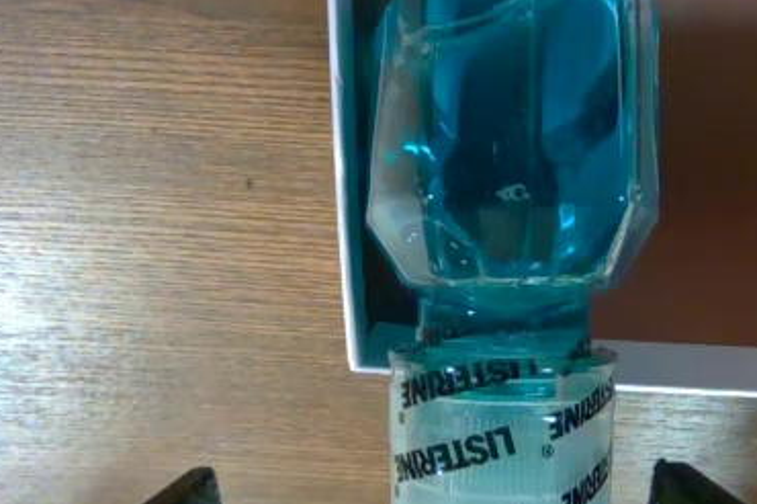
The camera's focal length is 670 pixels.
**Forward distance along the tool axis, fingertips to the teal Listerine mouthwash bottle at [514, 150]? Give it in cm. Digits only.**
0.6

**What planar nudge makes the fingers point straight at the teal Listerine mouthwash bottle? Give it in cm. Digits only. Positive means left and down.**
(-0.9, -5.0)

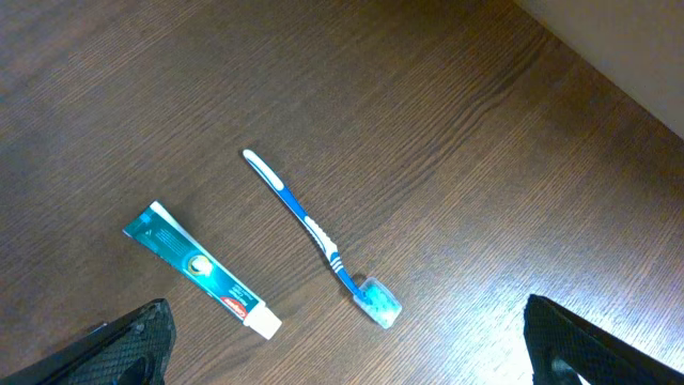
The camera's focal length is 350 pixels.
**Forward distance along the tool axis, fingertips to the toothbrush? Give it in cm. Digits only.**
14.0

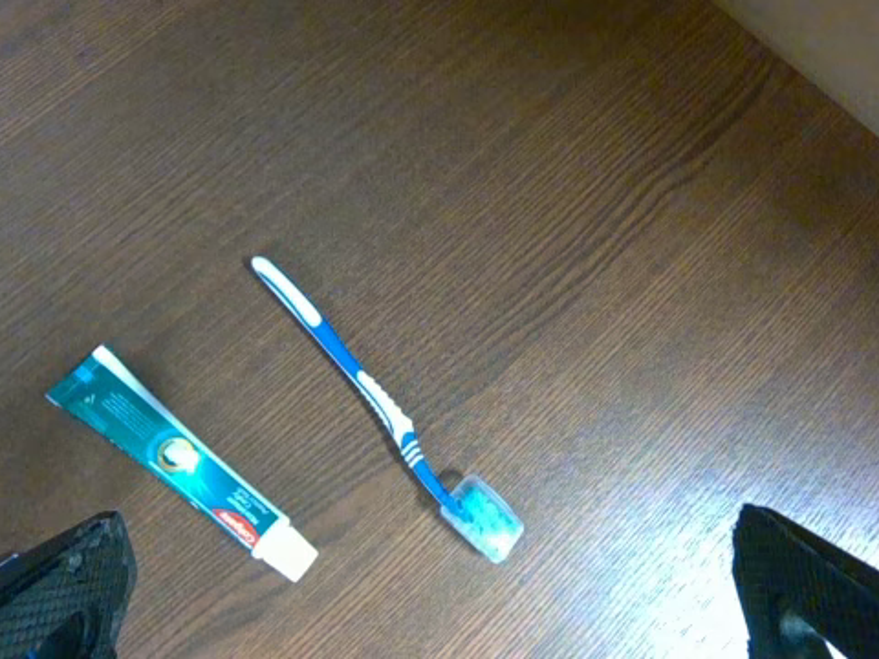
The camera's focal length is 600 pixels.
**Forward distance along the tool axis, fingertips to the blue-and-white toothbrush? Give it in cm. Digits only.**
14.1

